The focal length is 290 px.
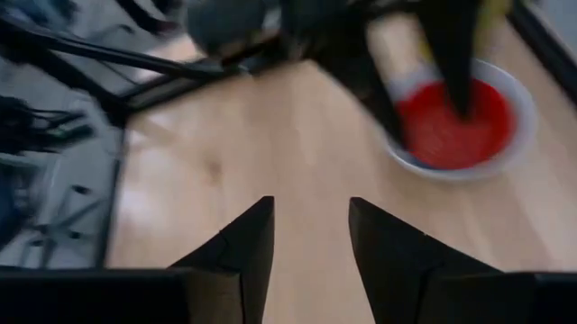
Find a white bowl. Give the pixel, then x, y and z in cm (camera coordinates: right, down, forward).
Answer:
[518,108], at (25.7, -6.0, 32.3)

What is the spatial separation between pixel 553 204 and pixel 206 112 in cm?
52.7

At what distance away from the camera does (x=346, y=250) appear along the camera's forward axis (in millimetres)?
366

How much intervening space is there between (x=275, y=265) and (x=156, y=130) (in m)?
0.38

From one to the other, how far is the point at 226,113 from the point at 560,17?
505mm

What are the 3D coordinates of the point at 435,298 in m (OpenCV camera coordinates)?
(0.029, 0.026, 0.056)

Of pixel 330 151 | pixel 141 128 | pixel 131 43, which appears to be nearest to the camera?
pixel 330 151

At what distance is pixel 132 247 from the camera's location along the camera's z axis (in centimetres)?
49.3

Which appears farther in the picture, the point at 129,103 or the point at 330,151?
the point at 129,103

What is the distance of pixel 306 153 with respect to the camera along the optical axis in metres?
0.45

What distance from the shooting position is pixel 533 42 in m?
0.38

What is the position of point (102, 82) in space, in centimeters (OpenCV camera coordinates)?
(-37.0, -16.1, 58.5)

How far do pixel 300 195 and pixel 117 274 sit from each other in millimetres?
388

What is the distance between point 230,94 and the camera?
0.56 metres

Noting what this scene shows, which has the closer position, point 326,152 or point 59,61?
point 326,152

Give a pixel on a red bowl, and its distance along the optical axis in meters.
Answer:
(448,127), 0.366 meters

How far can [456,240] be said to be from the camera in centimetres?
32.7

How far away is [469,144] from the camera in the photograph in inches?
13.65

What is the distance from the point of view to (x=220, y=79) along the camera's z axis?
1.924 feet
